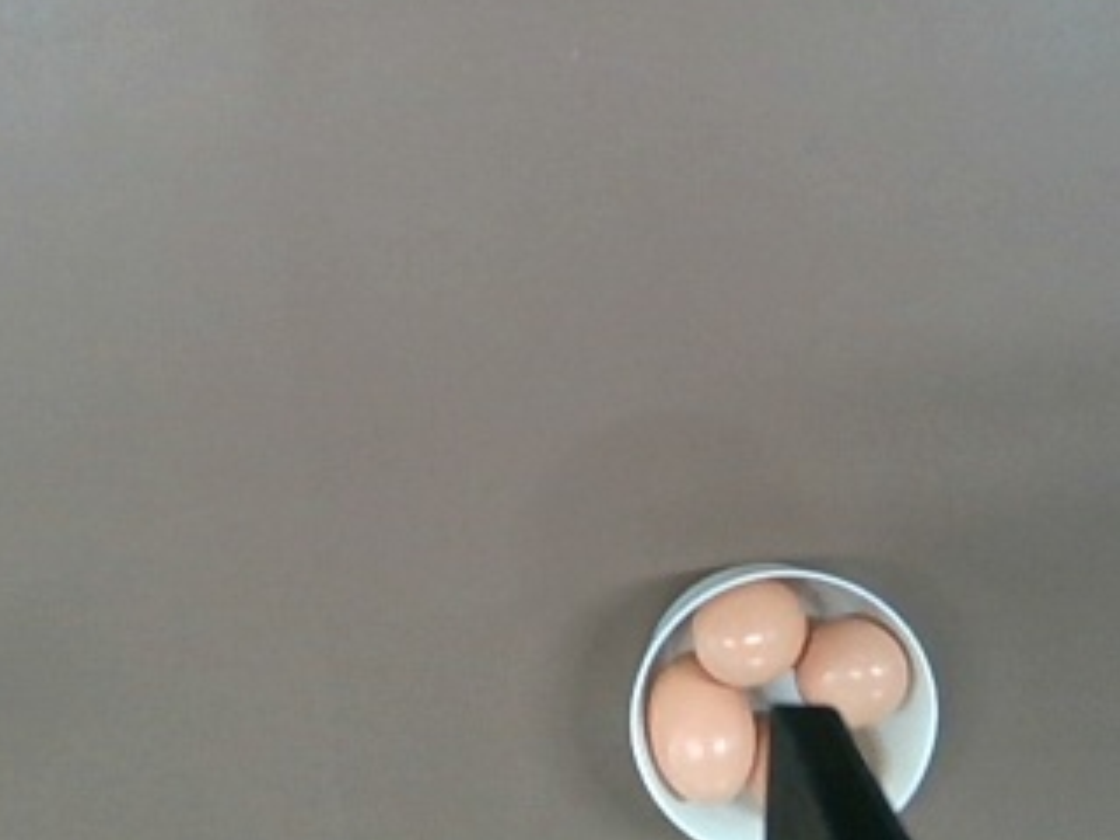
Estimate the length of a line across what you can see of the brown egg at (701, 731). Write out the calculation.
Physical size ≈ 4.8 cm
Edges: (701, 670), (701, 799)
Apparent size = 799 − 670 = 129 px
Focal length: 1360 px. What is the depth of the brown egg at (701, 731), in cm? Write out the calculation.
Distance = focal length × physical size ÷ apparent size = 1360 × 4.8 ÷ 129 = 50.6 cm
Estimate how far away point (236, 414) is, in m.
0.557
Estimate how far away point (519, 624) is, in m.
0.564
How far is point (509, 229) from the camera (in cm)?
54.9
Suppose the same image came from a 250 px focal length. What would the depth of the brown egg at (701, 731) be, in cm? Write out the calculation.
Distance = focal length × physical size ÷ apparent size = 250 × 4.8 ÷ 129 = 9.3 cm
